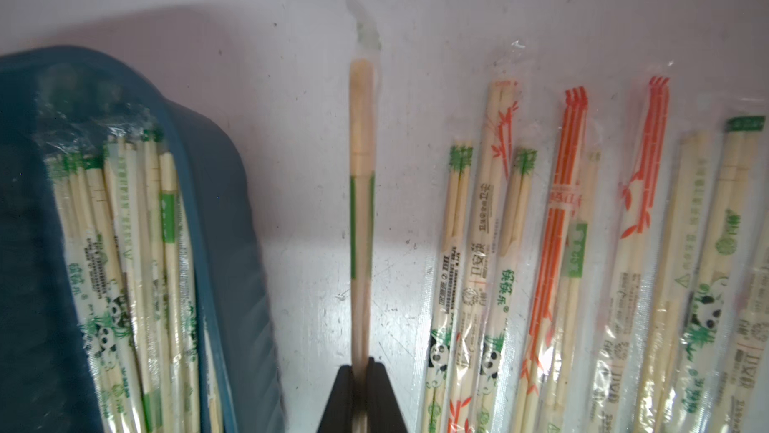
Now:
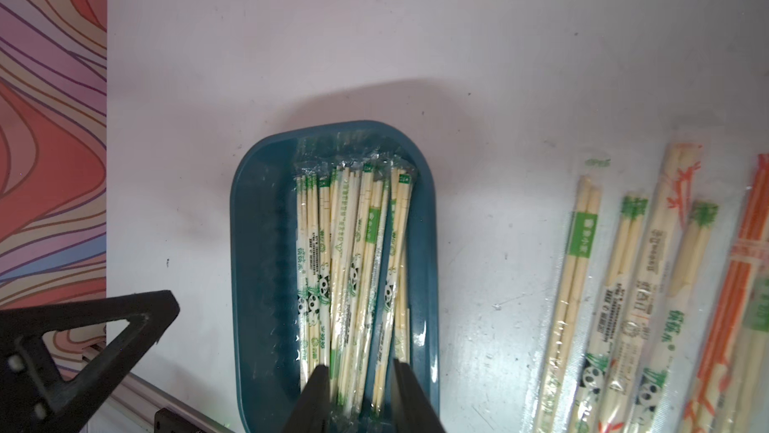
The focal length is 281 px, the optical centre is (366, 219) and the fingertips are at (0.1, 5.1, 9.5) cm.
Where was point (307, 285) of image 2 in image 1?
[93, 314]
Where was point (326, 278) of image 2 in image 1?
[117, 301]
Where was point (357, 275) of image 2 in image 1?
[157, 289]
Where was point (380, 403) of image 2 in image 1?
out of view
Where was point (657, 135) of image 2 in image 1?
[479, 71]
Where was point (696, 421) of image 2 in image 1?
[530, 379]
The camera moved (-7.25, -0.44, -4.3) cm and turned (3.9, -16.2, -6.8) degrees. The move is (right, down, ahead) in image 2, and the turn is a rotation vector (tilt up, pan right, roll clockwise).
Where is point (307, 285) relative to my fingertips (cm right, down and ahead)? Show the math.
Same point in image 1: (93, 314)
Lens distortion: small
Without the rotation = (93, 314) rotated by (-3.9, 16.2, 6.8) degrees = (205, 292)
Disparity in x = 205 − 307 = -102 px
Pixels from centre = 205 − 366 = -161 px
Depth = (focal length × move right − pixels from centre × move ahead) ÷ disparity = (281 × (-7.25) − (-161) × (-4.3)) ÷ (-102) = (-2037.25 − 692.3) ÷ (-102) = -2729.55 ÷ (-102) = 26.8 cm
Right of the camera ≈ -5.6 cm
Down from the camera ≈ 5.9 cm
From the fingertips = (right, down, depth) − fingertips = (-5.6, 5.9, 26.8) − (0.1, 5.1, 9.5) = (-5.7, 0.8, 17.3) cm
Would the fingertips close on that exact spot? no
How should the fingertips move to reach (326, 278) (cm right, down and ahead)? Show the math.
Same point in image 1: (117, 301)
Lens distortion: small
Without the rotation = (117, 301) rotated by (-3.9, 16.2, 6.8) degrees = (223, 284)
Disparity in x = 223 − 326 = -103 px
Pixels from centre = 223 − 366 = -143 px
Depth = (focal length × move right − pixels from centre × move ahead) ÷ disparity = (281 × (-7.25) − (-143) × (-4.3)) ÷ (-103) = (-2037.25 − 614.9) ÷ (-103) = -2652.15 ÷ (-103) = 25.7 cm
Right of the camera ≈ -3.6 cm
Down from the camera ≈ 5.1 cm
From the fingertips = (right, down, depth) − fingertips = (-3.6, 5.1, 25.7) − (0.1, 5.1, 9.5) = (-3.7, 0.0, 16.2) cm
Would the fingertips close on that exact spot? no
